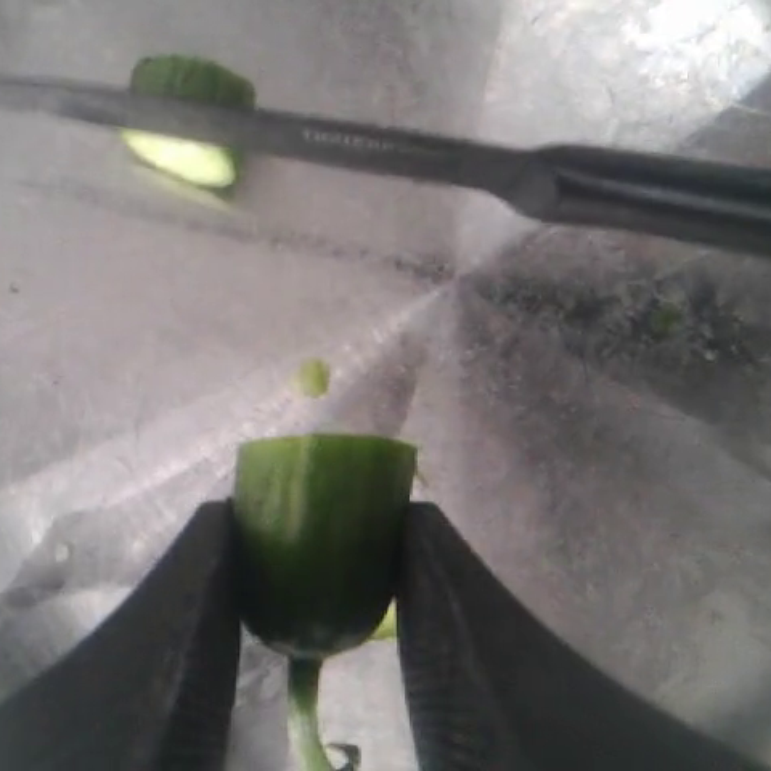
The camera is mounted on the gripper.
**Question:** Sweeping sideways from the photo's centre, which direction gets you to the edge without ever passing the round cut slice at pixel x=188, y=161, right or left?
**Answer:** Right.

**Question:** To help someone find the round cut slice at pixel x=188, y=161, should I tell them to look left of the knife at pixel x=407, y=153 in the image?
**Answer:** Yes.

